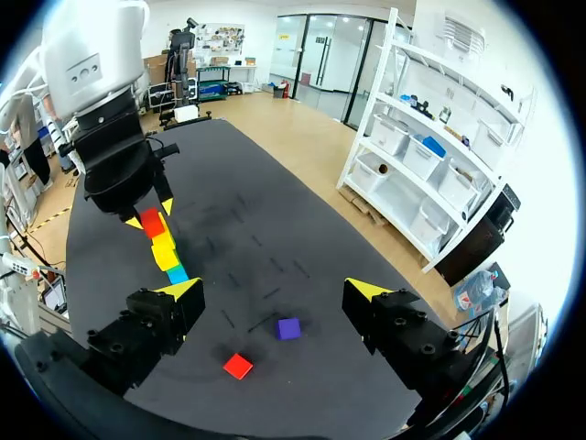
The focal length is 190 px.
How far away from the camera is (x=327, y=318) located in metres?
0.29

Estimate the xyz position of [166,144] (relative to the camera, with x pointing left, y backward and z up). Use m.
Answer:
(0.422, -0.594, 0.256)

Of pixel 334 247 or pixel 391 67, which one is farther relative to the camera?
pixel 391 67

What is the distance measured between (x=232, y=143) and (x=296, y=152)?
5.044 ft

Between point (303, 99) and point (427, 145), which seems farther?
point (303, 99)

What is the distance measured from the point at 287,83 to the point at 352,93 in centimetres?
143.5

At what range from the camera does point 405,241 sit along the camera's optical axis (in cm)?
140.8

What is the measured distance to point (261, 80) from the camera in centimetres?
343.2

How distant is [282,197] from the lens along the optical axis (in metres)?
0.48

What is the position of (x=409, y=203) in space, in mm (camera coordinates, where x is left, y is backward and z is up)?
(-1185, -1494, 88)

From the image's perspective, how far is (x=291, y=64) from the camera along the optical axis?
9.970ft

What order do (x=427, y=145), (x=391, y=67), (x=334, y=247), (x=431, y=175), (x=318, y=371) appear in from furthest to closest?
1. (x=391, y=67)
2. (x=431, y=175)
3. (x=427, y=145)
4. (x=334, y=247)
5. (x=318, y=371)

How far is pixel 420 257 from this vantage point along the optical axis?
1.31 metres

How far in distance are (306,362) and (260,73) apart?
174.08 inches

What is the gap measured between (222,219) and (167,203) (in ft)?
0.56

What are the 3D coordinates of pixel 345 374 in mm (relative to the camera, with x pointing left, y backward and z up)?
(-107, -223, -265)

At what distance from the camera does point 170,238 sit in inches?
10.26

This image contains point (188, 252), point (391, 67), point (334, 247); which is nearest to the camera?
point (188, 252)

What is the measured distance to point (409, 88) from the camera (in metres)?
1.14

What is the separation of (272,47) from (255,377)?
455.1 cm

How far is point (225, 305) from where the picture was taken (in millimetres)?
285

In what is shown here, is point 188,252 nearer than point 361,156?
Yes

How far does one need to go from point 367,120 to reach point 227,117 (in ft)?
6.61
